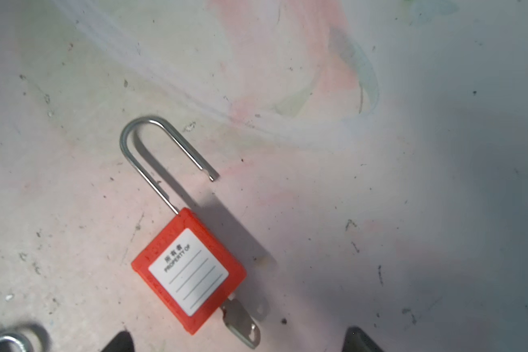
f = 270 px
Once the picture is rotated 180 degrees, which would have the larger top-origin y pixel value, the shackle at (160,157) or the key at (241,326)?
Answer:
the shackle
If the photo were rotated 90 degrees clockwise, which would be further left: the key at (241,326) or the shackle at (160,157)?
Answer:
the key
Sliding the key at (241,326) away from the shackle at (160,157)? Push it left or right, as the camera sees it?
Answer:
right
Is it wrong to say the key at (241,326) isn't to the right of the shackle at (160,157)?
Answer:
yes
